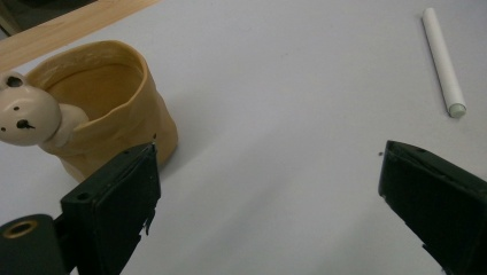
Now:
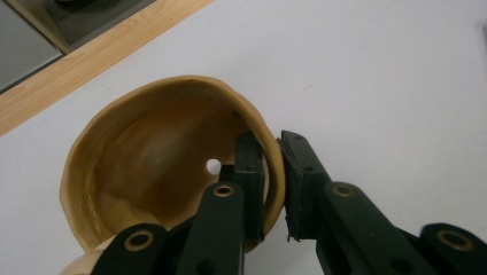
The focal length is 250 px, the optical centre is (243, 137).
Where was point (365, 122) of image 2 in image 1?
[333, 82]
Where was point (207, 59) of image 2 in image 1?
[192, 29]
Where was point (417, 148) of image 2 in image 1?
[375, 102]
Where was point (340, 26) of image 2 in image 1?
[310, 11]
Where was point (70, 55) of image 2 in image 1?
[45, 24]
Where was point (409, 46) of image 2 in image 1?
[366, 28]
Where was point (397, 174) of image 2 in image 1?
[360, 121]
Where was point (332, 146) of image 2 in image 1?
[306, 100]
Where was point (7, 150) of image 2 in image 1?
out of view
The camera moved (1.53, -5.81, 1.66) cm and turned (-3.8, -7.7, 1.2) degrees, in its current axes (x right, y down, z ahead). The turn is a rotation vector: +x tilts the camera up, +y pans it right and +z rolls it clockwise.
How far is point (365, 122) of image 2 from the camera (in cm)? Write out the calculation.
Match in image 1: (333, 82)
Lens distortion: small
Without the rotation = (333, 82) rotated by (3.8, 7.7, -1.2) degrees = (374, 58)
Shift in y = 58 - 122 = -64 px
Pixels from centre = 58 - 137 = -79 px
Depth = (focal length × move down - pixels from centre × move ahead) / shift = (250 × (-5.81) - (-79) × 1.66) / (-64) = (-1452.5 - (-131.14)) / (-64) = -1321.36 / (-64) = 20.6 cm
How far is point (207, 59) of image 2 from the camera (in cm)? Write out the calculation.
Match in image 1: (192, 29)
Lens distortion: small
Without the rotation = (192, 29) rotated by (3.8, 7.7, -1.2) degrees = (223, 12)
Shift in y = 12 - 59 = -47 px
Pixels from centre = 12 - 137 = -125 px
Depth = (focal length × move down - pixels from centre × move ahead) / shift = (250 × (-5.81) - (-125) × 1.66) / (-47) = (-1452.5 - (-207.5)) / (-47) = -1245 / (-47) = 26.5 cm
